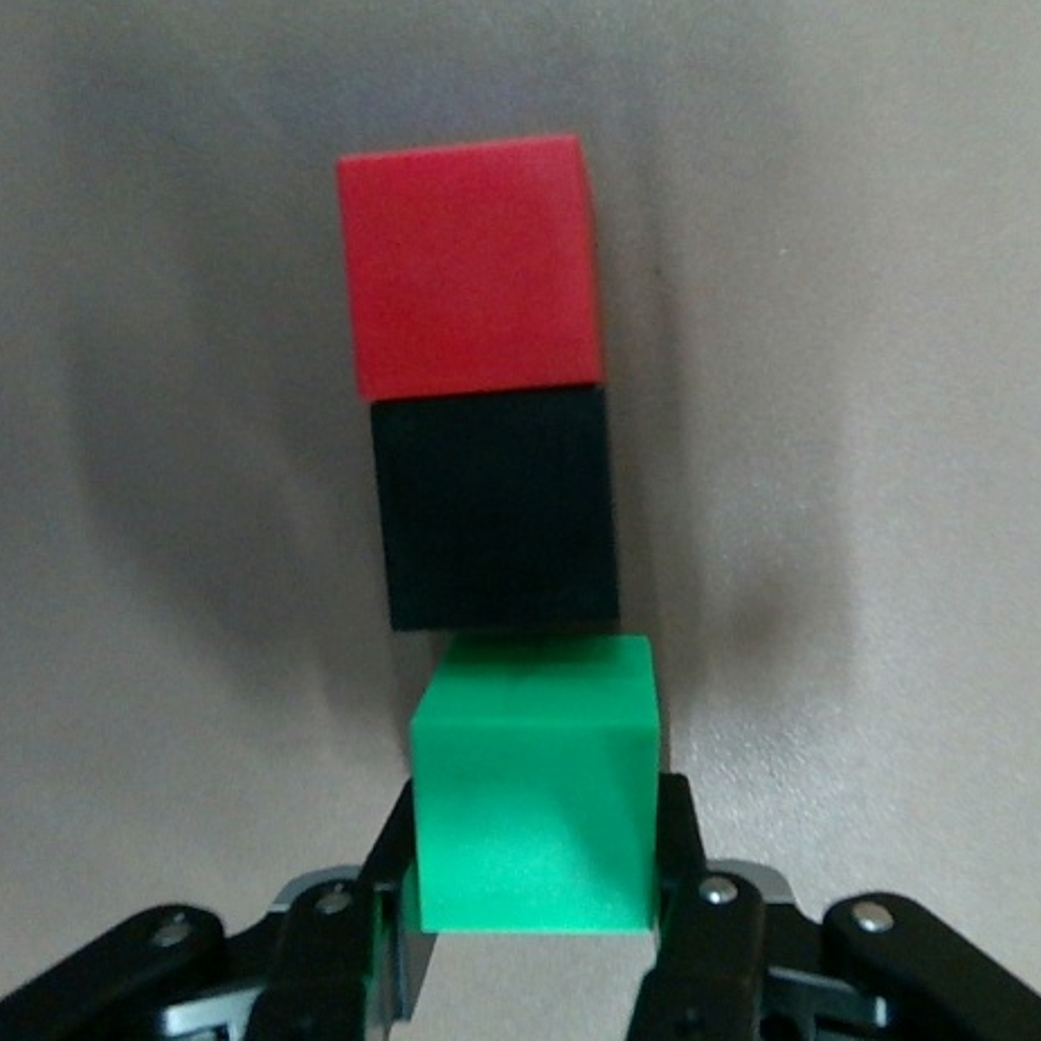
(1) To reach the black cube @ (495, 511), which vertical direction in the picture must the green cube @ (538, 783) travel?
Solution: Up
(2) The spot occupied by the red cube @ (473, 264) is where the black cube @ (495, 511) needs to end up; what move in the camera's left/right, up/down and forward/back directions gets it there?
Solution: Left 0.003 metres, up 0.035 metres, back 0.005 metres
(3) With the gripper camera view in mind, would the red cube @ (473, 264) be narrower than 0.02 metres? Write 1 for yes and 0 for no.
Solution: 0
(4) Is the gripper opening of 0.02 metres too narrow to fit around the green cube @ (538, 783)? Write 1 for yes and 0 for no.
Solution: 1
